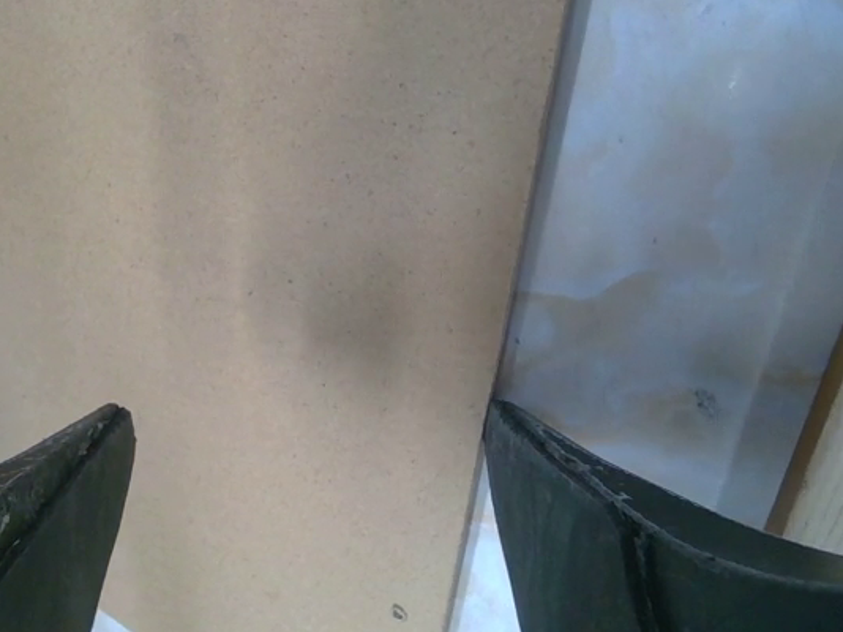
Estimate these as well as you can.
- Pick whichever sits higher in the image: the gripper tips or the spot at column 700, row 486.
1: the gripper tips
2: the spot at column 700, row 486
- 1
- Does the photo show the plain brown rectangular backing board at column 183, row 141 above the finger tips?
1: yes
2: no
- 1
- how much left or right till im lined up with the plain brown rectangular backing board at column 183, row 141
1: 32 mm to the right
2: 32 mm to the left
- 2
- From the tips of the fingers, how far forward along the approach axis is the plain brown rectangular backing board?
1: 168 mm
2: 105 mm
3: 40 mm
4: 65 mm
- 4
